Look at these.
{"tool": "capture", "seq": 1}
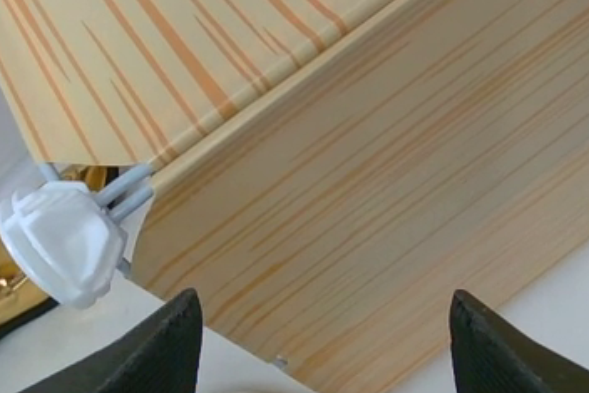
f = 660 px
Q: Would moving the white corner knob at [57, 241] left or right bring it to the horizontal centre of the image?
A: right
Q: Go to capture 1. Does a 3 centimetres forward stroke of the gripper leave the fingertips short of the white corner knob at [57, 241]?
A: No.
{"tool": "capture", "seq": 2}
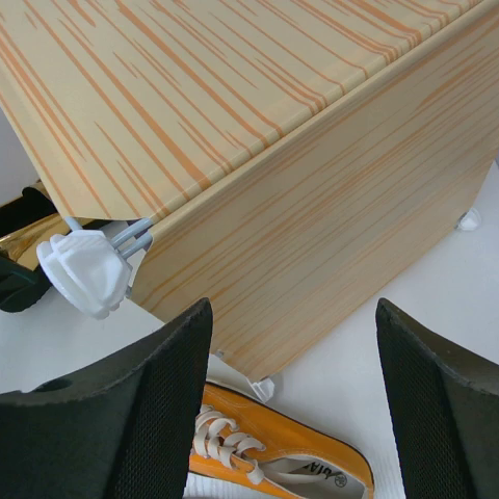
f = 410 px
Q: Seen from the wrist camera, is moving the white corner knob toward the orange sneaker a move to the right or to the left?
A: right
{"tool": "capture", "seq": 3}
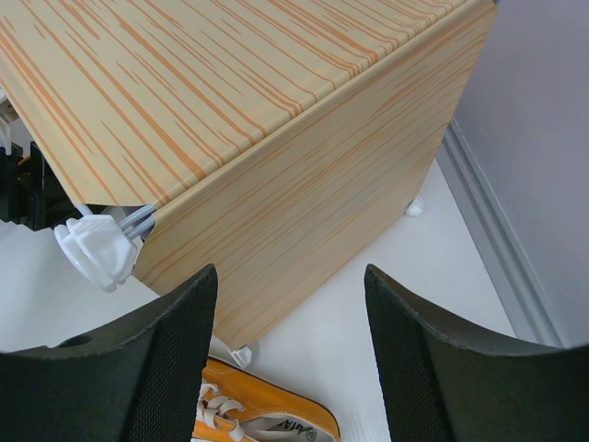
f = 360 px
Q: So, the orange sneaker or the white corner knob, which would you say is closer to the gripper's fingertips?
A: white corner knob
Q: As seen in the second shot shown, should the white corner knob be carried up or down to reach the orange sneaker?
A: down
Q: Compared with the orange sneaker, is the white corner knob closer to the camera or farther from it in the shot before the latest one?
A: closer
